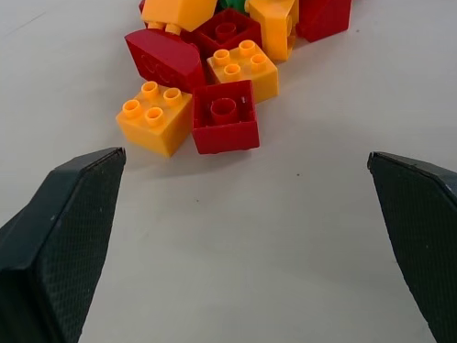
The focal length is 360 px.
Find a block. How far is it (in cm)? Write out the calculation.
Pixel: (153, 120)
Edges: (144, 146), (168, 88)
Size in pixels = sqrt((168 - 144)^2 + (146 - 88)^2) = 63 px
Physical size ≈ 3.2 cm
Depth = focal length * physical size / size in pixels = 360 * 3.2 / 63 = 18.3 cm
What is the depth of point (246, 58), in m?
0.191
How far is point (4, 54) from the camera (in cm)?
28.6
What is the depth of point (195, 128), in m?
0.162
